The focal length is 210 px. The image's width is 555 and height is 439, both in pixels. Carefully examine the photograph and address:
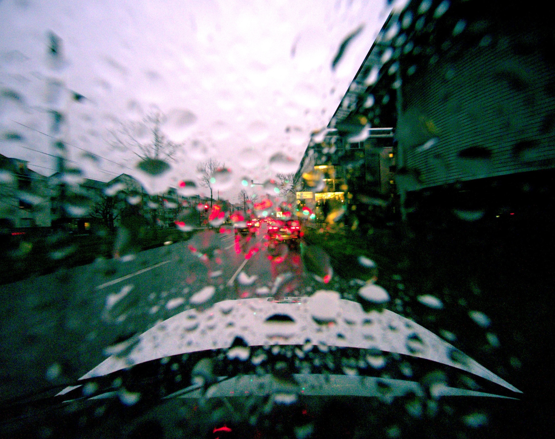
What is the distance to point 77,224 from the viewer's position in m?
51.4

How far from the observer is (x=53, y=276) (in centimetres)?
608

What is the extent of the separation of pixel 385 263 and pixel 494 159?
15.5 meters

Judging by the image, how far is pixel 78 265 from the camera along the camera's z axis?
7.39 metres

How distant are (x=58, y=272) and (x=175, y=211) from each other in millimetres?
64389

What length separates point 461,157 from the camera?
15984 mm

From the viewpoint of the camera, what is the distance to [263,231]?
35.2 ft

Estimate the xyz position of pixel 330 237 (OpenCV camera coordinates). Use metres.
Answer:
(2.99, 1.17, 12.71)

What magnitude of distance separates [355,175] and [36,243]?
54.5m

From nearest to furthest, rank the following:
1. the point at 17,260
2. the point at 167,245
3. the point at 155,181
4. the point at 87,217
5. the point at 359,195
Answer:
1. the point at 17,260
2. the point at 167,245
3. the point at 155,181
4. the point at 359,195
5. the point at 87,217

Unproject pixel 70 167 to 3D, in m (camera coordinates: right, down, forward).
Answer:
(-8.18, -1.94, 8.05)

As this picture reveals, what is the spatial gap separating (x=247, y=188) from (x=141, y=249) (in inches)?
2214

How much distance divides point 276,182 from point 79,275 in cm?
2495

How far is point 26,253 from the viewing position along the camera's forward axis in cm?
1004

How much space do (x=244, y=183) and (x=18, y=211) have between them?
37.5 meters

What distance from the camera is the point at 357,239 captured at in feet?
36.3

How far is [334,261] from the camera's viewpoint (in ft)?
22.3

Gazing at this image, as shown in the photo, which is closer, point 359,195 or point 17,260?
point 17,260

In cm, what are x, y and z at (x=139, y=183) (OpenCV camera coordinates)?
(-4559, -1107, 6653)

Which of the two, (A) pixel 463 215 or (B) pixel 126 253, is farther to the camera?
(A) pixel 463 215

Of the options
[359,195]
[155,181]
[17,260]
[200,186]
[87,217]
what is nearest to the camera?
[17,260]

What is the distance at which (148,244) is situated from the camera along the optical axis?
1201 centimetres

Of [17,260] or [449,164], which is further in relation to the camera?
[449,164]
